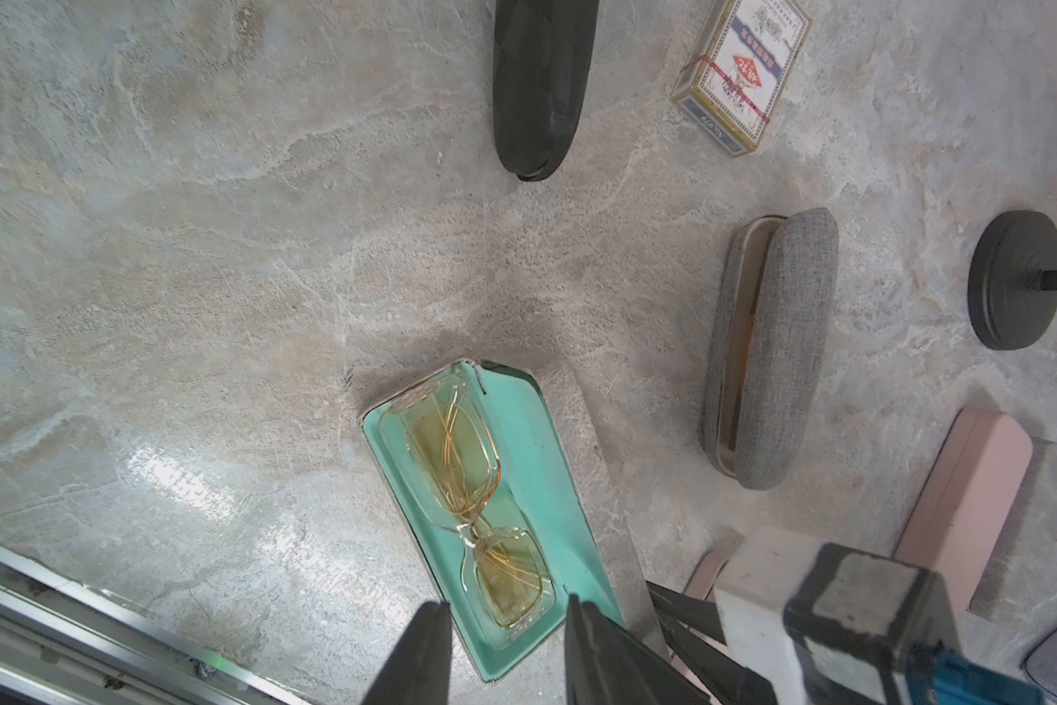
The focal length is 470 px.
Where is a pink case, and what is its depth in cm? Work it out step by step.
Location: (960, 510)
Edges: (924, 487), (1003, 522)
Apparent size = sqrt((1003 - 924)^2 + (522 - 487)^2) = 86 px
Actual size ≈ 7.1 cm
Depth = focal length * actual size / apparent size = 470 * 7.1 / 86 = 38.8 cm
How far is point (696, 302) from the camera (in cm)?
30.8
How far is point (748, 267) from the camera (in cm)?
29.7
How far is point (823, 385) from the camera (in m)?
0.35
